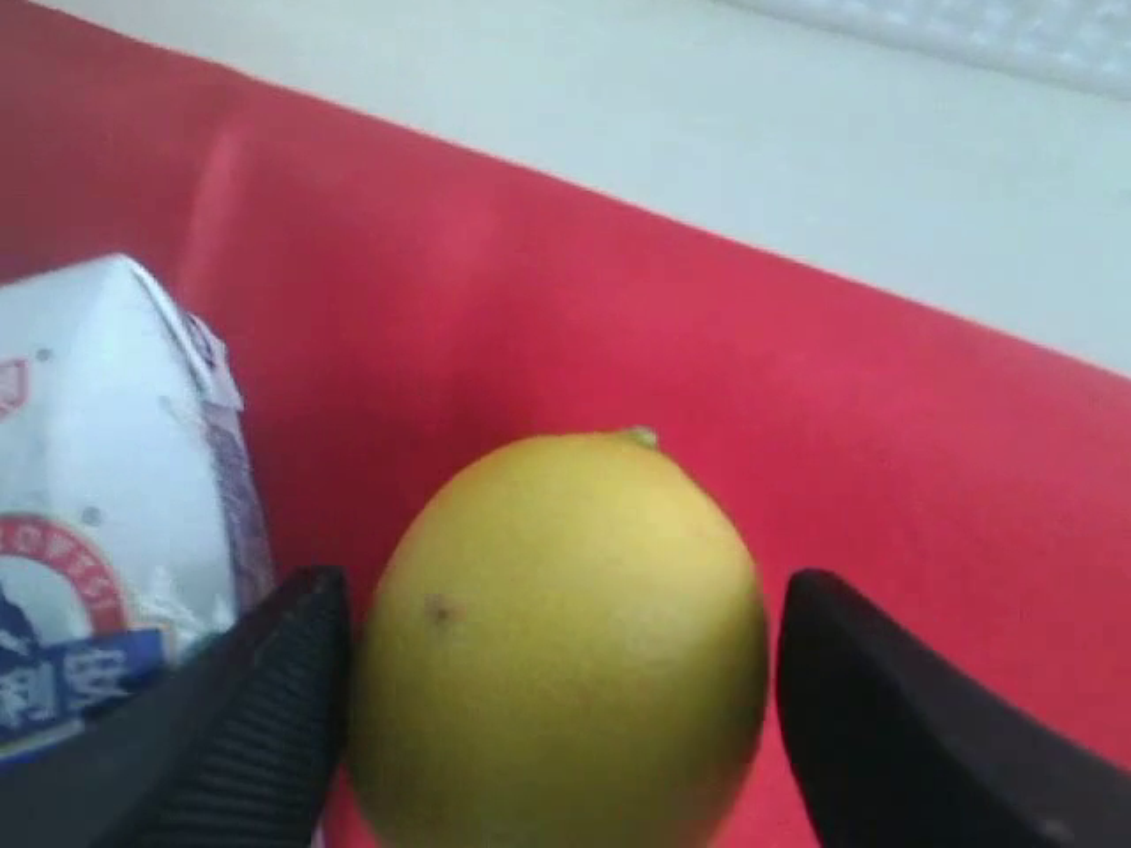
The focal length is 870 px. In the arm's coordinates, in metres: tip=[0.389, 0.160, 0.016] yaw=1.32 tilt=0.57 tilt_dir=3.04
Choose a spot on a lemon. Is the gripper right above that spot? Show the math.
Lemon: pixel (557, 638)
Spot straight below the gripper: (573, 632)
Gap right in the picture ≈ 0.000 m
Gap up in the picture ≈ 0.002 m
Picture right, in the arm's axes = (cos(yaw), sin(yaw)) = (cos(1.32), sin(1.32)) = (0.248, 0.969)
Picture up, in the arm's axes = (-sin(yaw), cos(yaw)) = (-0.969, 0.248)
Move = gap right × picture right + gap up × picture up = 0.000 × (0.248, 0.969) + 0.002 × (-0.969, 0.248) = (-0.002, 0.000) m
Target = tip + move = (0.389, 0.160) + (-0.002, 0.000) = (0.387, 0.160) m
Distance to move = √((-0.002)² + 0.000²) = 0.002 m
Lined up (within 0.02 m)? 0.002 < 0.02, so yes
